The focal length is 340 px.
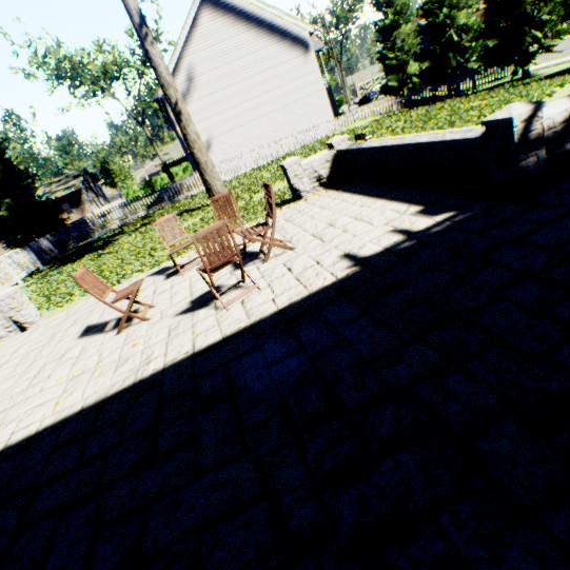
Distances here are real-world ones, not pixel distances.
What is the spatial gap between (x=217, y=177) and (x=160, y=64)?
14.1 ft

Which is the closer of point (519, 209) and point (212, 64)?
point (519, 209)

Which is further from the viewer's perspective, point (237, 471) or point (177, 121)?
point (177, 121)

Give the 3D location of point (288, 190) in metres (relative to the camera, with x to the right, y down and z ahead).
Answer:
(0.09, -2.91, 10.36)

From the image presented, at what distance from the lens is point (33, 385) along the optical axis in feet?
16.1

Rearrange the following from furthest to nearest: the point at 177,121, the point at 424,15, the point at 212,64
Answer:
1. the point at 424,15
2. the point at 212,64
3. the point at 177,121

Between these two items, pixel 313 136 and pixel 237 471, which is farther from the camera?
pixel 313 136

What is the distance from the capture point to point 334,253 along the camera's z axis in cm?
490

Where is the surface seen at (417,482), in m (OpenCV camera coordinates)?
(0.71, 1.06, 1.83)

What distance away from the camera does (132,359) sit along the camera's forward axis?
440cm

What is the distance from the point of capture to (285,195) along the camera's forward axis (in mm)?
9969

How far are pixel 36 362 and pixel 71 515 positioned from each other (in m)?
4.16

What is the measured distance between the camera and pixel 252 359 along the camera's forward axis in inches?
133

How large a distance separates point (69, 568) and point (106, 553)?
0.27 metres

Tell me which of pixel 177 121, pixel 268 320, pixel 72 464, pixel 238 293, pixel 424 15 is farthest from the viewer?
pixel 424 15

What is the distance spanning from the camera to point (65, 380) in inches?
182

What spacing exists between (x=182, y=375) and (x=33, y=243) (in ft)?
66.5

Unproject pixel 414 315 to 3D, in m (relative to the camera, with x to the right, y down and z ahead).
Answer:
(1.15, 0.27, 3.03)

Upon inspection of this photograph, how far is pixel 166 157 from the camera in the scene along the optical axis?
49188 millimetres

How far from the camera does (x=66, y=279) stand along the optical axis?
12083mm

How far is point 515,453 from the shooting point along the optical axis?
1.78 m

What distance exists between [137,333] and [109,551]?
131 inches

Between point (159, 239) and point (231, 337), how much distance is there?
8.97 m
